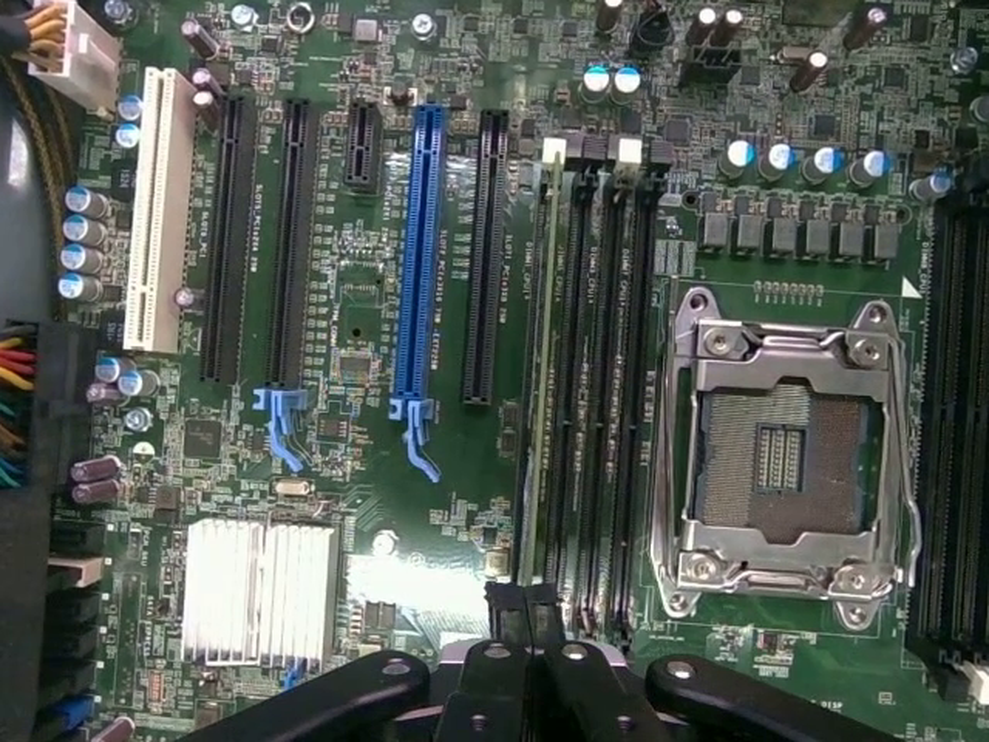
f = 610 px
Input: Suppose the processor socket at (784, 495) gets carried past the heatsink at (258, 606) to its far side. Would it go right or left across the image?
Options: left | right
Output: left
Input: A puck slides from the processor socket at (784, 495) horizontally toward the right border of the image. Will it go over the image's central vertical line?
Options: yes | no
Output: no
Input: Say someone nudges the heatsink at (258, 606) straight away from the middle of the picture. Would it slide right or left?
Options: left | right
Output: left
